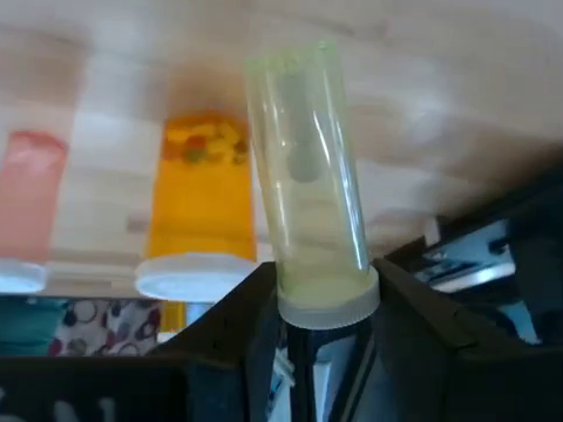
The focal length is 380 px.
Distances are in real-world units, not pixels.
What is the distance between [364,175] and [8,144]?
163 millimetres

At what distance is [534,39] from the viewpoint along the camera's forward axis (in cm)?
12.3

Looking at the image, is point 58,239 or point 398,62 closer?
point 398,62

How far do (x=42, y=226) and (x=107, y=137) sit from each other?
1.73 inches

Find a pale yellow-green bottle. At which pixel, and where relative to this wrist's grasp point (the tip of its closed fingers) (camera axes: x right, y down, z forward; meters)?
[309,176], offset (-0.005, -0.028, -0.018)

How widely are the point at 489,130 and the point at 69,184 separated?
20.4cm

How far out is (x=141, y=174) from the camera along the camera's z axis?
18.9 centimetres

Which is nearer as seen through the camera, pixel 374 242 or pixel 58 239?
pixel 58 239

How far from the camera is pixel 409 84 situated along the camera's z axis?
0.460 feet

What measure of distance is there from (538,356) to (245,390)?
5.0cm

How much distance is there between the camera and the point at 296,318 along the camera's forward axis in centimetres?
9.2

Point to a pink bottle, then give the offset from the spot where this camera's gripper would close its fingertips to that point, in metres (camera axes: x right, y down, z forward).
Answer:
(20, 211), offset (-0.113, -0.019, 0.039)

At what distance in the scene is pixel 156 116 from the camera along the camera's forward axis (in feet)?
0.489

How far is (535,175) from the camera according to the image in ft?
0.702

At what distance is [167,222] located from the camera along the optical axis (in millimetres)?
131

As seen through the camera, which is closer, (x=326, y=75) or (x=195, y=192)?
(x=326, y=75)

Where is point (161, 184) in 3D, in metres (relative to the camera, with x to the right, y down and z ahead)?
(-0.045, -0.010, 0.143)

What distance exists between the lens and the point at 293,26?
11.4 cm

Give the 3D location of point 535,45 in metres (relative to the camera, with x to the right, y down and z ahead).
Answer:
(0.085, -0.055, 0.126)
